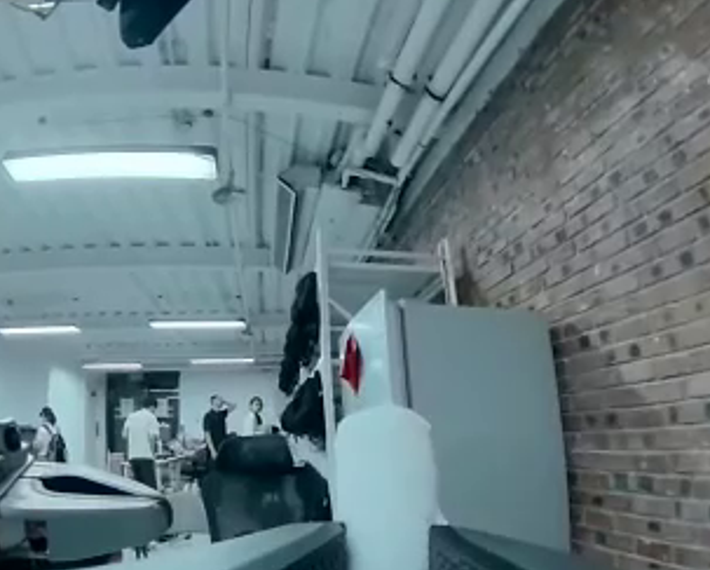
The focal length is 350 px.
### Where in the image do you see a cylinder, and how far from the camera (in meters)?
390,531, 0.090 meters

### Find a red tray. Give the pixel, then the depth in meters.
No red tray in this image

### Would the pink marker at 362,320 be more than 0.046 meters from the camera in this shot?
No pink marker in view

### is the spot at 509,458 further away than 2 meters from cam
No

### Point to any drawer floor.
Not in frame

